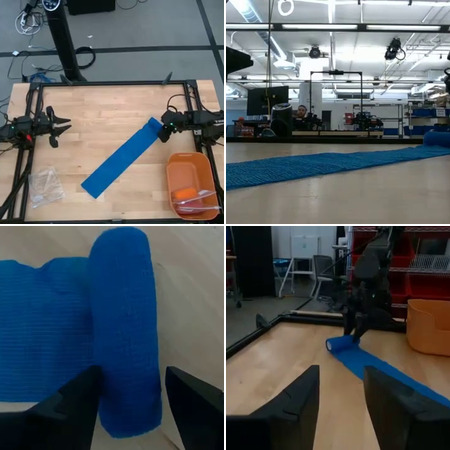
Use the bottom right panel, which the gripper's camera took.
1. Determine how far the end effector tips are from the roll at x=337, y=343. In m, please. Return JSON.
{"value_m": 0.445}
